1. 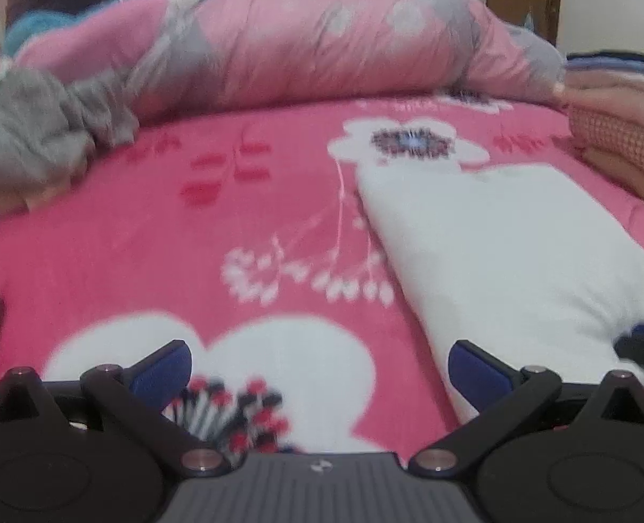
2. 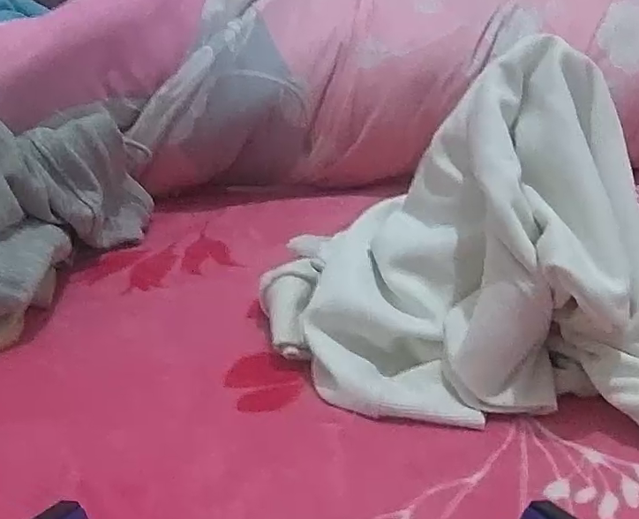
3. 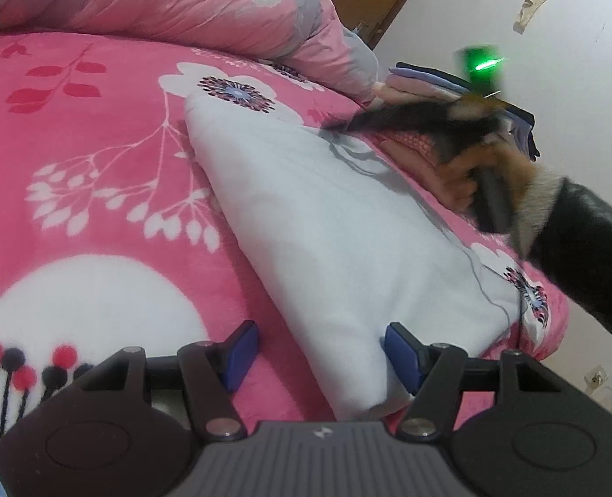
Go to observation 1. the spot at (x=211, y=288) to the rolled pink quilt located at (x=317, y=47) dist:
0.579 m
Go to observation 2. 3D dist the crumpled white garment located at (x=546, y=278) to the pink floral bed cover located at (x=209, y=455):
0.200 m
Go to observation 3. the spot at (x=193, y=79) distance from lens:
0.434 m
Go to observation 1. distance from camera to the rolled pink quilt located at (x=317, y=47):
0.668 m
